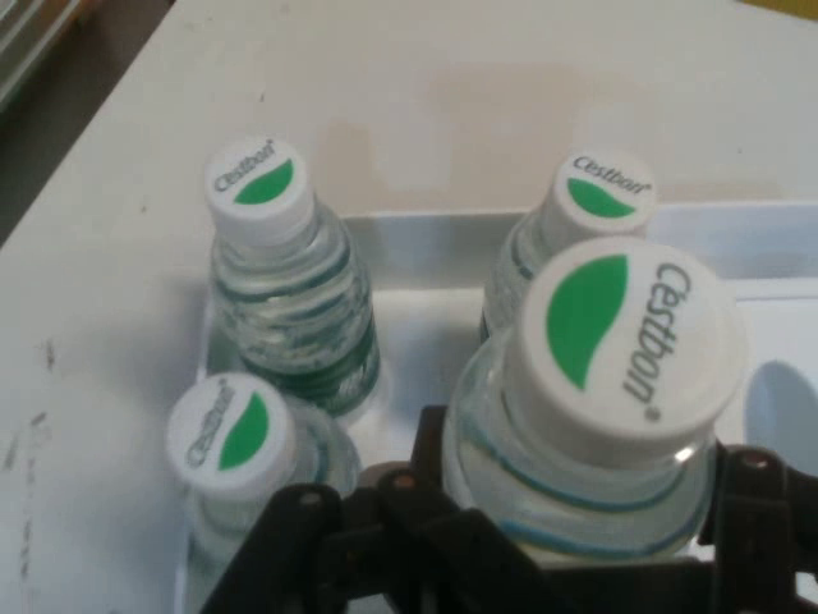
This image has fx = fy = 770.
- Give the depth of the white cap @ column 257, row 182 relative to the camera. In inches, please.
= 9.1
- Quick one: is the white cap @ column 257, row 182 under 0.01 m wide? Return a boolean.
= false
